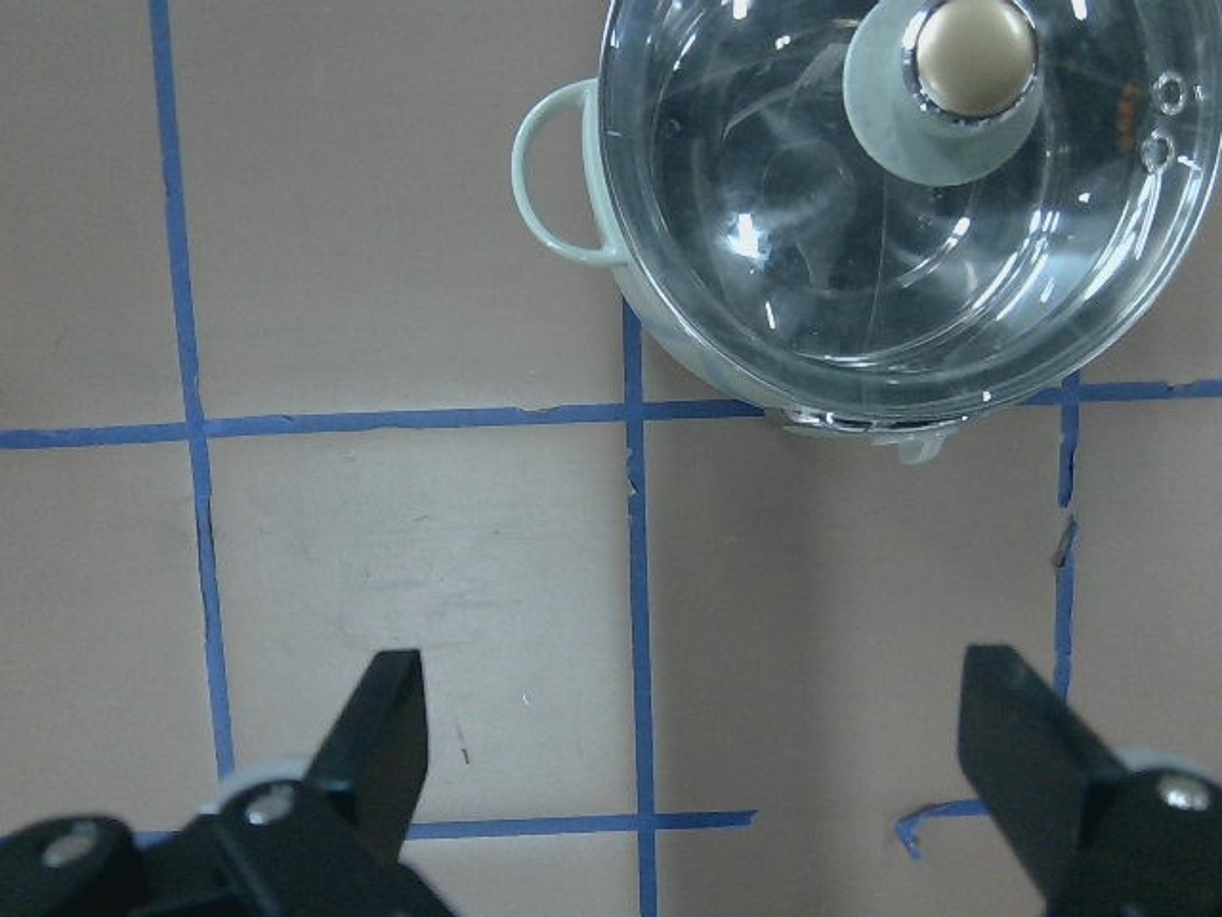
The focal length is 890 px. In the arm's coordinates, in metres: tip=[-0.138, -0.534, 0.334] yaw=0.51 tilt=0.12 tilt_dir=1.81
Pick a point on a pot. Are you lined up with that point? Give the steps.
Pot: pixel (884, 214)
Going straight down, the gripper lands at: (643, 471)
Offset right in the picture ≈ 0.117 m
Offset up in the picture ≈ 0.127 m
Picture right, in the arm's axes = (cos(yaw), sin(yaw)) = (cos(0.51), sin(0.51)) = (0.873, 0.488)
Picture up, in the arm's axes = (-sin(yaw), cos(yaw)) = (-0.488, 0.873)
Move = offset right · picture right + offset up · picture up = 0.117 · (0.873, 0.488) + 0.127 · (-0.488, 0.873) = (0.040, 0.168) m
New position = tip + move = (-0.138, -0.534) + (0.040, 0.168) = (-0.098, -0.366) m
Distance to move = √(0.040² + 0.168²) = 0.173 m
Lined up (within 0.02 m)? 0.173 ≥ 0.02, so no
